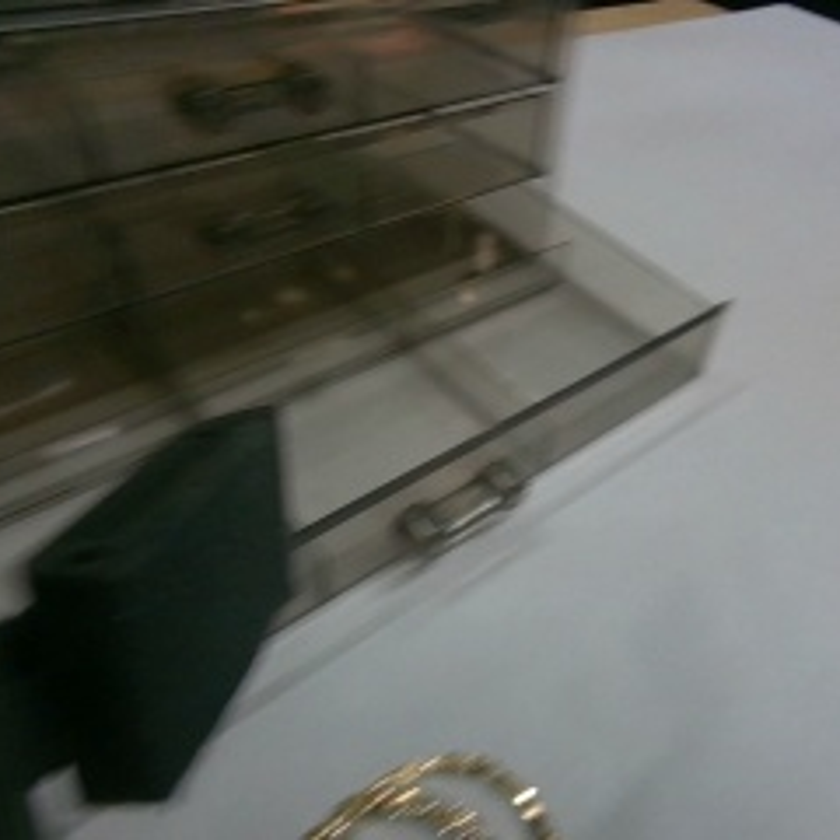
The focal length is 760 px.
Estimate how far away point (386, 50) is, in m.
0.204
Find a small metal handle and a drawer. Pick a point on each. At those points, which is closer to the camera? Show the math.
Small metal handle: pixel (442, 523), depth: about 18.6 cm
Drawer: pixel (453, 365), depth: about 25.0 cm
Depths: 18.6 < 25.0
Closer to the camera: small metal handle
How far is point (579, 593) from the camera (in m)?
0.194
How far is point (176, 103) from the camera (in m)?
0.173
